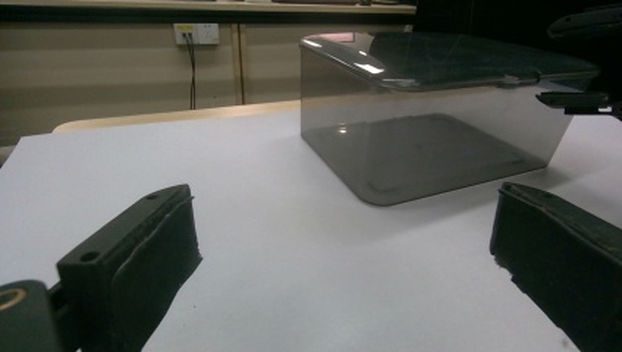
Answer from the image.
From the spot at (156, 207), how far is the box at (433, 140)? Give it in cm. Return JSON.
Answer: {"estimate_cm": 20.5}
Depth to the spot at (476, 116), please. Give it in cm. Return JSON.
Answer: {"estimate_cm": 23.7}
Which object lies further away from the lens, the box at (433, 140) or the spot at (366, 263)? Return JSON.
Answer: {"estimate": "box at (433, 140)"}
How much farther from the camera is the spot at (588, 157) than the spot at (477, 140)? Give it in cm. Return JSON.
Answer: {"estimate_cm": 9.5}
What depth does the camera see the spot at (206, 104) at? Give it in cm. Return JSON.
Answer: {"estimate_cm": 143.9}
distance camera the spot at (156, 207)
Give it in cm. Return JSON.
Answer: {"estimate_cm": 7.5}
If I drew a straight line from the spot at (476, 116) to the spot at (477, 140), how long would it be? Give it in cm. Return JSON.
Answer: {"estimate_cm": 2.4}
